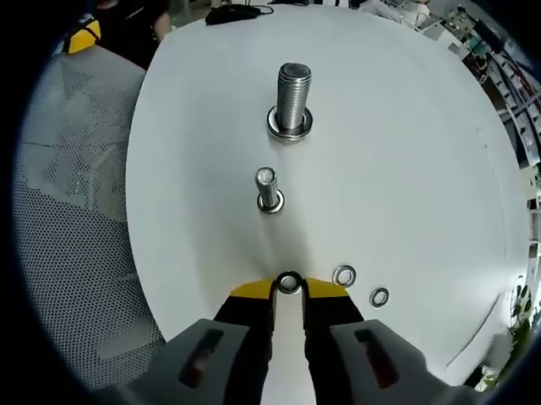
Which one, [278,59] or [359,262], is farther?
[278,59]

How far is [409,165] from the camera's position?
0.146 metres

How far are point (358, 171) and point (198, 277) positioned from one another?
16.1cm

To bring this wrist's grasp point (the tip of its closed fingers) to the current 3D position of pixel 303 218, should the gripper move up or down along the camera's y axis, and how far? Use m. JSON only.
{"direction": "up", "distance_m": 0.043}

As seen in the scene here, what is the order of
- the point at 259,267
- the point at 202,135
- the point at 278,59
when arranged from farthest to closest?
1. the point at 278,59
2. the point at 202,135
3. the point at 259,267

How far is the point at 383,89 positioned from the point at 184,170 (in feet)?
0.811

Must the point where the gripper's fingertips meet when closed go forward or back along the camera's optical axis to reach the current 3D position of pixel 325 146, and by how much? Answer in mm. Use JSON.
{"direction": "forward", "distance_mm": 18}

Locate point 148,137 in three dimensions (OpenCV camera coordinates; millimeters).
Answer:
(-146, -72, 149)

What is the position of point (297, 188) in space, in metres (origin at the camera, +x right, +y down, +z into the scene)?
(0.013, -0.011, 0.139)

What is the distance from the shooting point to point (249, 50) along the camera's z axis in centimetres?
17.5

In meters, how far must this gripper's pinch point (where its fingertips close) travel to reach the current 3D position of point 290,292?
0.014

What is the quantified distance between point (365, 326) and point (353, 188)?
0.110 metres

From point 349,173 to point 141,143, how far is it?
0.716 ft

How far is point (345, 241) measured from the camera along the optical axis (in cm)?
13.2

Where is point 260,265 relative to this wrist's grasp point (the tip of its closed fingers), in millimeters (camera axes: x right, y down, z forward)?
(-26, -8, 0)

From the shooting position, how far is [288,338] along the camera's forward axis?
0.116 metres

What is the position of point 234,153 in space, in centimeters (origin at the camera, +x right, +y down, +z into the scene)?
(-3.9, -4.2, 14.4)

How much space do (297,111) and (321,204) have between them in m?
0.072

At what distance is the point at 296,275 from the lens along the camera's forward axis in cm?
12.3

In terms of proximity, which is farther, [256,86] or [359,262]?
[256,86]

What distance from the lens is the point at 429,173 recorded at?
0.478 feet

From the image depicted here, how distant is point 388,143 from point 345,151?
2.12 inches

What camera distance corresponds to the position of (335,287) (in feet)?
0.294

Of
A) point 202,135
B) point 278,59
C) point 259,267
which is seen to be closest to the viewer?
point 259,267

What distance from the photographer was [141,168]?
142 mm

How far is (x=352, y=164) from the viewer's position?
0.144m

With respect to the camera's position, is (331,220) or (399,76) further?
(399,76)
